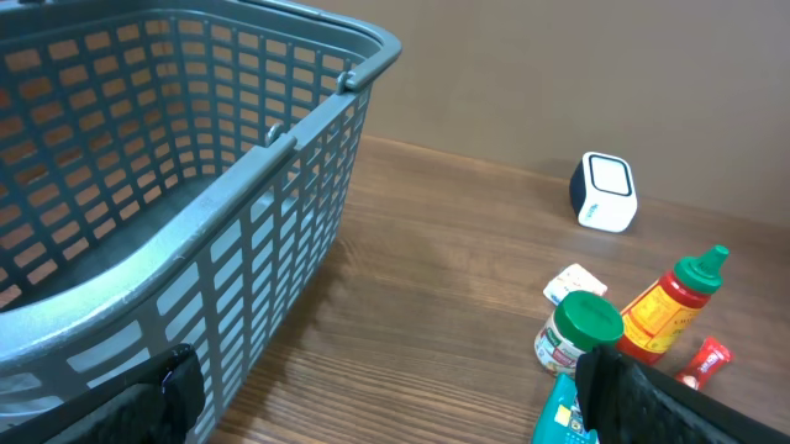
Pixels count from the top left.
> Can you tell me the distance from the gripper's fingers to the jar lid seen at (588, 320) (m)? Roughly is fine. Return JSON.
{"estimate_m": 0.39}
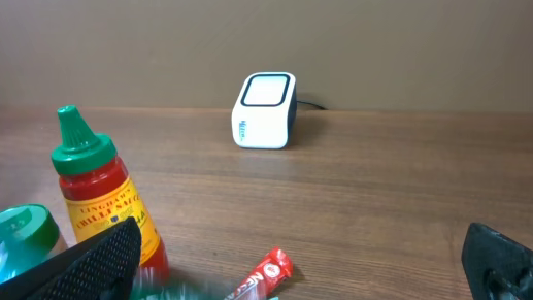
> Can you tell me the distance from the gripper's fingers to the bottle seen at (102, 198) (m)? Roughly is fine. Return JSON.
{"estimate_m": 0.21}
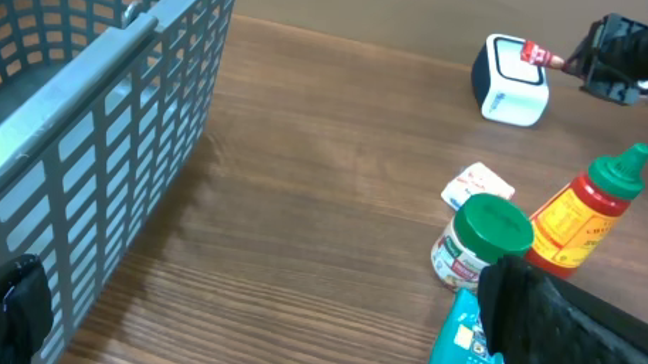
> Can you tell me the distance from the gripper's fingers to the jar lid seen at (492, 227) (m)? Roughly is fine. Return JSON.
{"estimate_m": 0.39}
